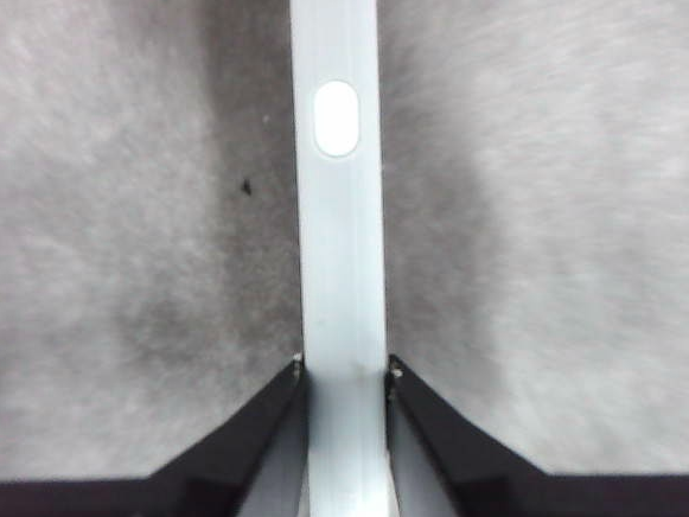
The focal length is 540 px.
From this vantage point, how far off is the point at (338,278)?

4.5 inches

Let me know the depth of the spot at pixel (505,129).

5.9 inches

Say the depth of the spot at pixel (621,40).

5.9 inches

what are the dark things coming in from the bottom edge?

They look like the two fingers of the gripper.

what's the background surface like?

mottled grey, blurry surface

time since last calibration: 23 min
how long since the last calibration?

23 min

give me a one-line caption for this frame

A long pale strip with a white oval near one end runs between two dark gripper fingers over a grey surface.

